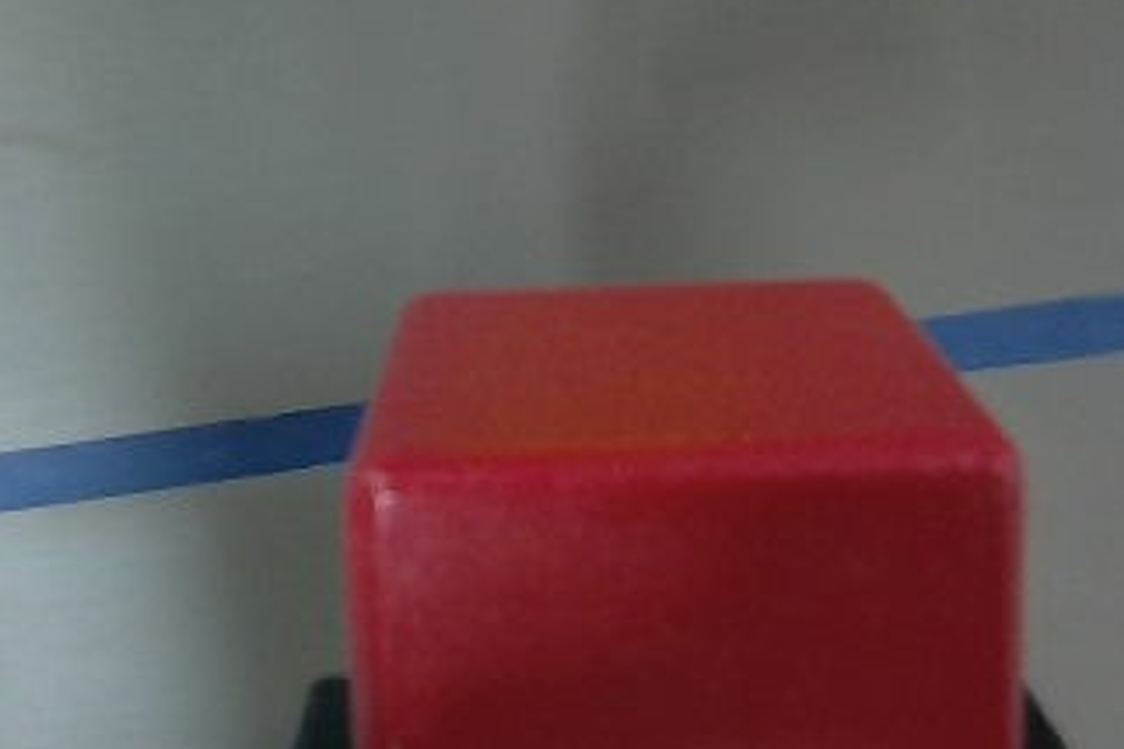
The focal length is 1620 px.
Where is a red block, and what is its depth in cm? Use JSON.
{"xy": [684, 544], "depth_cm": 11.6}
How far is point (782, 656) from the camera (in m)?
0.117
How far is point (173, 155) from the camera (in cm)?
25.7
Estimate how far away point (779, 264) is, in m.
0.261
